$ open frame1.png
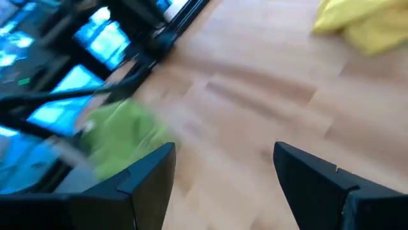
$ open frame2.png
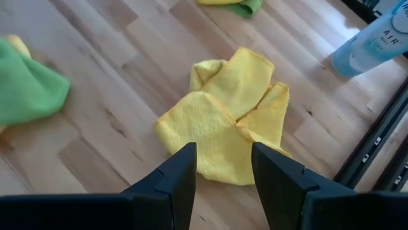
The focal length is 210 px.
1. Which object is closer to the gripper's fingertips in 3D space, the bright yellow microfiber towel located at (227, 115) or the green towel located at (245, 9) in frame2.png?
The bright yellow microfiber towel.
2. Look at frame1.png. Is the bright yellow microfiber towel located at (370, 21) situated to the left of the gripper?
No.
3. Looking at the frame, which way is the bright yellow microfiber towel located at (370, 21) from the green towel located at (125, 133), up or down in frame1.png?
Up.
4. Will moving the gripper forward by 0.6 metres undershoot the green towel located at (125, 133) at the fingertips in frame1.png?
No.
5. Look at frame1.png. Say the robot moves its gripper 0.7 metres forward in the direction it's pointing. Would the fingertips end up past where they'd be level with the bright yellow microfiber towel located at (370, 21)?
Yes.
